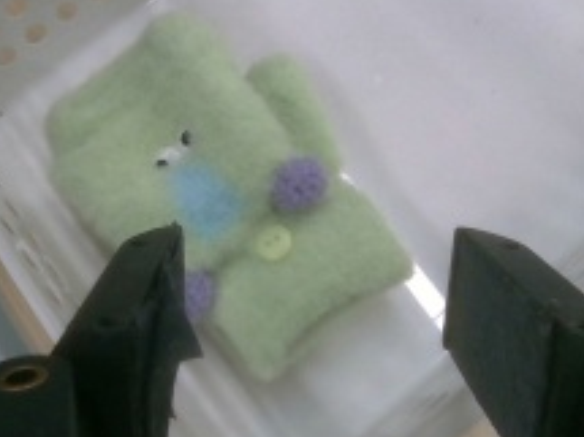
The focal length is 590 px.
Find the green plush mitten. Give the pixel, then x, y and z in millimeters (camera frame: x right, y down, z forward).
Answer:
(224, 232), at (-20, 4, 169)

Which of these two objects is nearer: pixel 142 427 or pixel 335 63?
pixel 142 427

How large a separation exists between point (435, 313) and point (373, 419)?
41 mm

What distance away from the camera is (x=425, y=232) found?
0.211 metres

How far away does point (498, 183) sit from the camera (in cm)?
21.5

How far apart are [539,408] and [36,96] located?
0.230 metres

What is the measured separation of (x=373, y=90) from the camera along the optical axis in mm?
232

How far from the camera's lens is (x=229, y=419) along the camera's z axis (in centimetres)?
19.3

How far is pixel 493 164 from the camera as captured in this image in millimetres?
218

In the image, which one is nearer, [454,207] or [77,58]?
[454,207]

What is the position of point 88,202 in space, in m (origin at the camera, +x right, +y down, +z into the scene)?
(-0.062, -0.005, 0.176)

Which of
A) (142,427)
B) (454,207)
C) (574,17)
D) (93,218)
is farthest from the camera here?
(574,17)

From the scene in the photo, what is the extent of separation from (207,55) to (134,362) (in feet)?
0.428

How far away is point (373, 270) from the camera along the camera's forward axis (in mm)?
165

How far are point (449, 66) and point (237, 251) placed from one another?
12.0cm

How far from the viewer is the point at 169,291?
8.8cm

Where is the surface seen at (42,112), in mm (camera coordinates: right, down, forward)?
(-103, -44, 240)

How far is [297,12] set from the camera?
0.813ft
